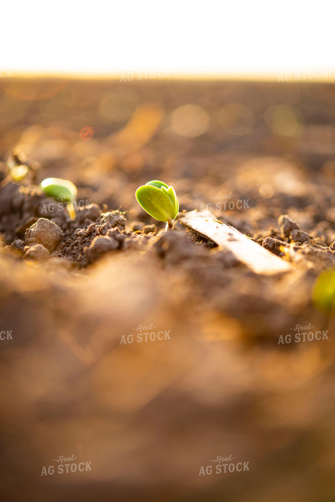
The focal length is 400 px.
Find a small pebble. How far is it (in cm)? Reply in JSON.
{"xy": [44, 234], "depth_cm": 16.6}
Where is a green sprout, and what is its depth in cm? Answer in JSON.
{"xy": [158, 201], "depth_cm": 16.0}
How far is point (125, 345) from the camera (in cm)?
11.7
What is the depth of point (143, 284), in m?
0.12
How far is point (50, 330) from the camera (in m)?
0.12
